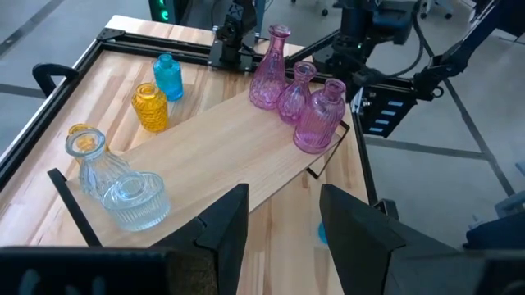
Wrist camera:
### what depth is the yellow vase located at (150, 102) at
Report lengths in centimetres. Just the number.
55.2

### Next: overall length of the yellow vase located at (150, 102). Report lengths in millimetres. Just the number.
109

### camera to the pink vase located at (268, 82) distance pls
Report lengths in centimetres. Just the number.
47.3

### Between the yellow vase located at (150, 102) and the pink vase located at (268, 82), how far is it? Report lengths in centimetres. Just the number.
25.8

